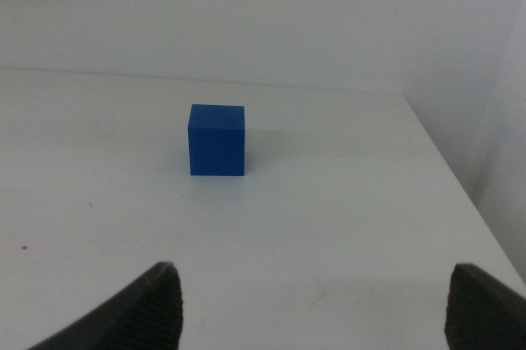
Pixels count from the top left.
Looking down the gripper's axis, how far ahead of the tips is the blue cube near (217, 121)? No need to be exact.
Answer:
I'd say 12 in.
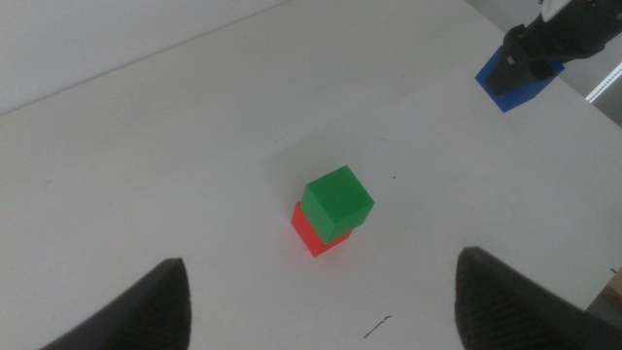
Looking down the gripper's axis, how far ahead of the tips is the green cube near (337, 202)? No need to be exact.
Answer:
I'd say 11 in.
